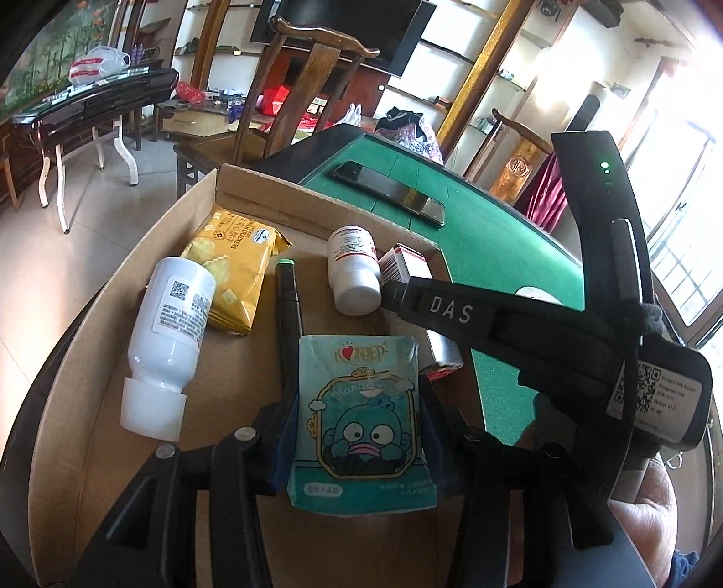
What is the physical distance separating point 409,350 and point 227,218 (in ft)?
0.426

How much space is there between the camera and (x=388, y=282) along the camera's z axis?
180mm

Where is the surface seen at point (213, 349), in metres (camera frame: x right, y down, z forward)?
(-0.077, 0.028, 0.130)

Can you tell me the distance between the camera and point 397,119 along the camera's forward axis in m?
1.562

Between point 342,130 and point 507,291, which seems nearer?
point 507,291

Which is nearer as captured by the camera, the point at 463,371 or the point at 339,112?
the point at 463,371

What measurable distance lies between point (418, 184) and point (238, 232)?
35.9cm

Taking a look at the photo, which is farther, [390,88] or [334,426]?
[390,88]

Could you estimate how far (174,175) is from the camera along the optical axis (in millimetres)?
1389

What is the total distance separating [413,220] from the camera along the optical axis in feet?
1.099

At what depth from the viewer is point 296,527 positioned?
0.303ft

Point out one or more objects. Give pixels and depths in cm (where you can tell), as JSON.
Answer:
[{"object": "cardboard box", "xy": [87, 363]}, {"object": "soft tissue pack", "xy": [361, 417], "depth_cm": 9.7}]

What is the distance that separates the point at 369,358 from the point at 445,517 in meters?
0.107

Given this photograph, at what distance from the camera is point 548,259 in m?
0.473

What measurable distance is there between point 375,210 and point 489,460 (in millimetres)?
293

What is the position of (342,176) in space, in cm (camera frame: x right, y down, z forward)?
(-2.4, -14.8, 33.3)

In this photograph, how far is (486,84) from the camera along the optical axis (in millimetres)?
1417

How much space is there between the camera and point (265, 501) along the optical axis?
0.095 meters
